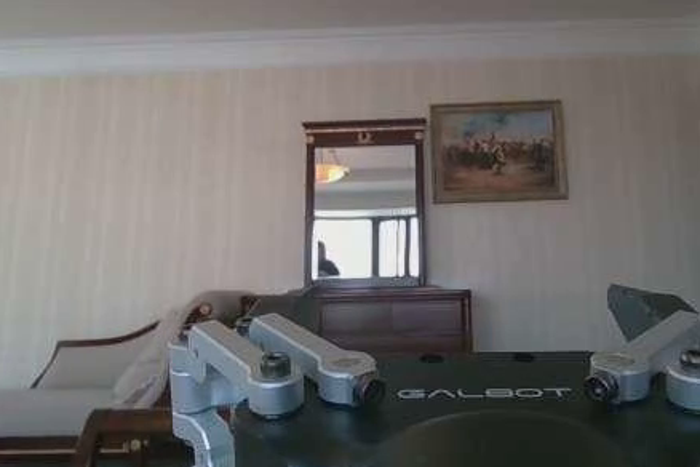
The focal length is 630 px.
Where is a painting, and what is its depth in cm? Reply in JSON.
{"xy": [497, 152], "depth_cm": 384.4}
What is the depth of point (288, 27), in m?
3.94
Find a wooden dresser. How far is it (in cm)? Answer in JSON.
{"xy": [390, 320], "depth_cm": 319.1}
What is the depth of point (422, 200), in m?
3.77
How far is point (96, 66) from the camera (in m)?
4.01
